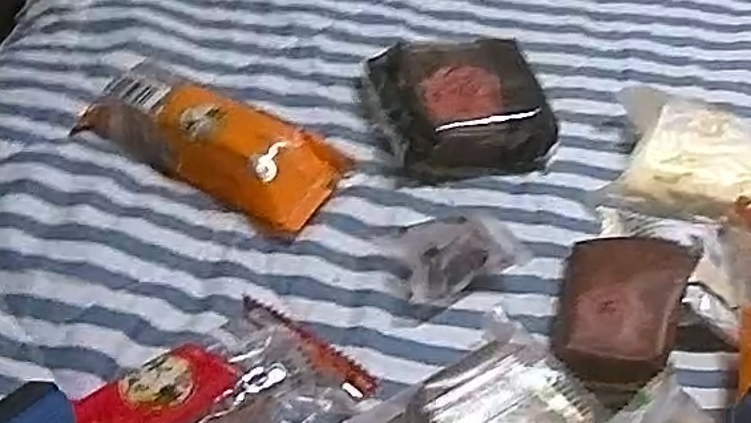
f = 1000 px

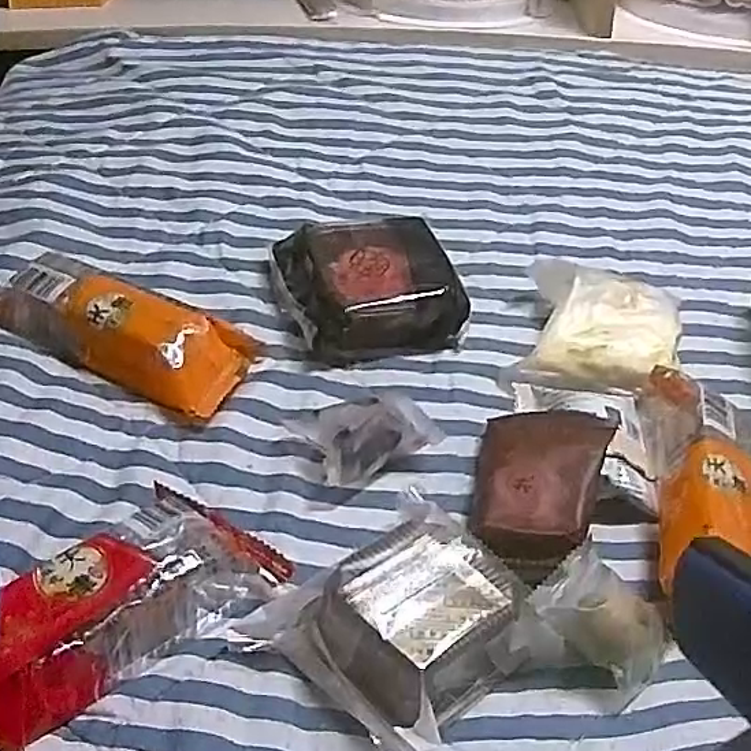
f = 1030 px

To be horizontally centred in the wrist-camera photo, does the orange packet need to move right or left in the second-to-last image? right
